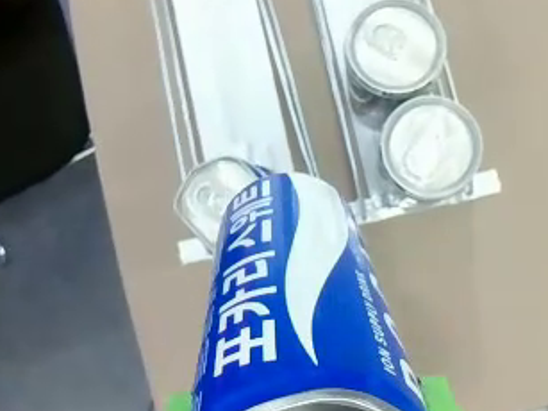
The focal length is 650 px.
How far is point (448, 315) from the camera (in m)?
0.476
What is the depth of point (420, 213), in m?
0.481
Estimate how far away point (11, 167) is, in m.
1.062
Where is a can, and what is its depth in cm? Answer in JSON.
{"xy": [432, 138], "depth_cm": 33.6}
